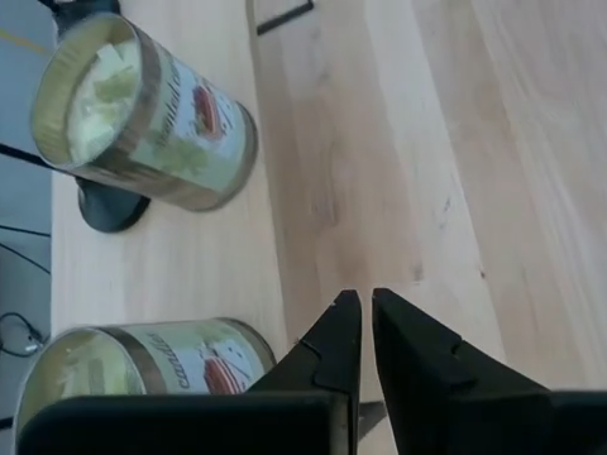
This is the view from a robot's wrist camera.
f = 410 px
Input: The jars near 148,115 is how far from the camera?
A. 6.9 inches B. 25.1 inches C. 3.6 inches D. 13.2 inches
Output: A
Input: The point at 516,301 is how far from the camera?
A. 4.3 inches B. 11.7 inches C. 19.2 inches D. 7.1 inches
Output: B
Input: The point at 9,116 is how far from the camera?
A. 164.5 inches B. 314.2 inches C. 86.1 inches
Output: C
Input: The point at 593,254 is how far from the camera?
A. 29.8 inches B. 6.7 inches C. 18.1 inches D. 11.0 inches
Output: D
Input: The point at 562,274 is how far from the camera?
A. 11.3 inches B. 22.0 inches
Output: A
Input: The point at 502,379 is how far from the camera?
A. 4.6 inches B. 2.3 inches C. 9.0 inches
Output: B
